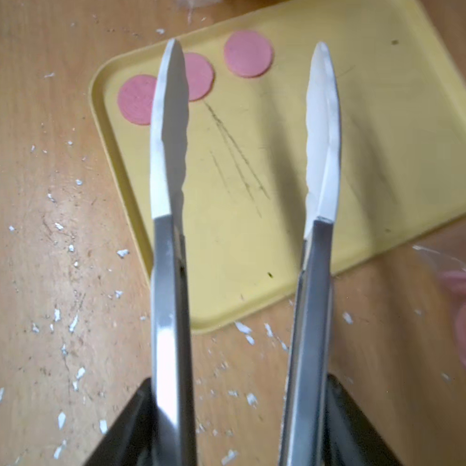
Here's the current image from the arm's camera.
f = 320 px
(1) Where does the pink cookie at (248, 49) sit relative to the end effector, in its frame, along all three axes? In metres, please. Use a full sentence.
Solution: To bring the fingertips to the pink cookie at (248, 49), the gripper must move 0.013m to the right, 0.083m up and 0.252m forward.
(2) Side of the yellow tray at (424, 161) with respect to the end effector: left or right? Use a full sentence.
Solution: Horizontally, the yellow tray is offset from the gripper to the right.
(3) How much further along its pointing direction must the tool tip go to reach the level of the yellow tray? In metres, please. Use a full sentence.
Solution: Only counting the approach direction, the yellow tray is forward of the fingertip plane by 0.201m.
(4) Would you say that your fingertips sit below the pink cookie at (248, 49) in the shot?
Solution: Yes.
